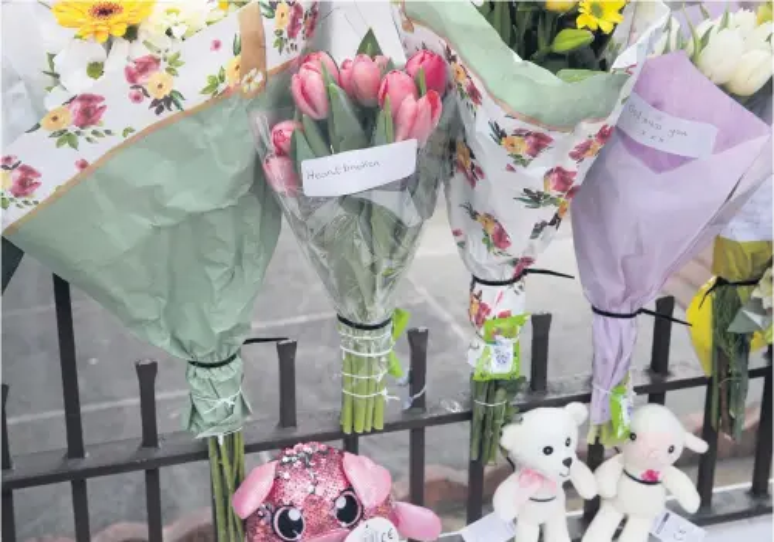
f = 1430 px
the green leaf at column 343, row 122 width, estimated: 3 centimetres
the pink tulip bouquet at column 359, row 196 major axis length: 37 centimetres
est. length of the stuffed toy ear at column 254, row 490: 6 centimetres
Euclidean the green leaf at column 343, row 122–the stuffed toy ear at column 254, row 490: 38 centimetres
